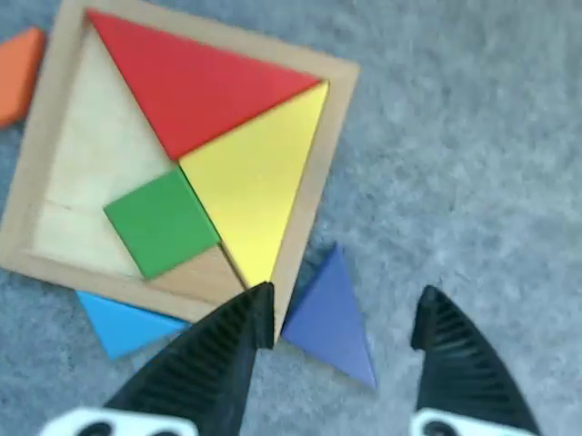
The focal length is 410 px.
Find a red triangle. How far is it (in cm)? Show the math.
Position in the image: (195, 90)
Edges: (170, 157), (203, 45)
Span in the image = √((203 − 170)² + (157 − 45)²) = 117 px
Real span ≈ 4.8 cm
Distance = focal length × real span / span in the image = 410 × 4.8 / 117 = 16.8 cm
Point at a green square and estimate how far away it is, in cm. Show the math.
Position in the image: (162, 224)
Edges: (141, 186), (182, 262)
Span in the image = √((182 − 141)² + (262 − 186)²) = 86 px
Real span ≈ 3.6 cm
Distance = focal length × real span / span in the image = 410 × 3.6 / 86 = 17.2 cm
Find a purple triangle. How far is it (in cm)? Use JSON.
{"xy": [324, 326], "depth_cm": 17.5}
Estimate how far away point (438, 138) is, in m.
0.181
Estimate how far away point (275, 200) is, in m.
0.173
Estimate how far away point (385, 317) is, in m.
0.184
